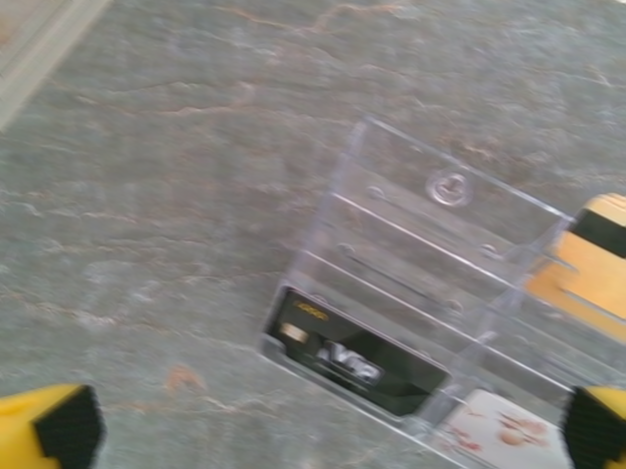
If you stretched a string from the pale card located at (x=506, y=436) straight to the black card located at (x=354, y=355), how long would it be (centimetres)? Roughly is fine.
8 cm

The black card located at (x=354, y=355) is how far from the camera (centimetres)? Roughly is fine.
24 cm

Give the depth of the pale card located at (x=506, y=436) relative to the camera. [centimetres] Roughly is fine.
23 cm

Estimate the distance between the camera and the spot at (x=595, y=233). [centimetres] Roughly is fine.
20 cm

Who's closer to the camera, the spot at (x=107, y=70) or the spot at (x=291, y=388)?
the spot at (x=291, y=388)

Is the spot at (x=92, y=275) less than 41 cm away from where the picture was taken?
yep

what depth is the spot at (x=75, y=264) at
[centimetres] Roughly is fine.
27 cm

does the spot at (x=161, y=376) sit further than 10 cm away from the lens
yep

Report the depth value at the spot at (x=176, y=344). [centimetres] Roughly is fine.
26 cm

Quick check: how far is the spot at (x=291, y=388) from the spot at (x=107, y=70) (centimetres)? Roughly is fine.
24 cm

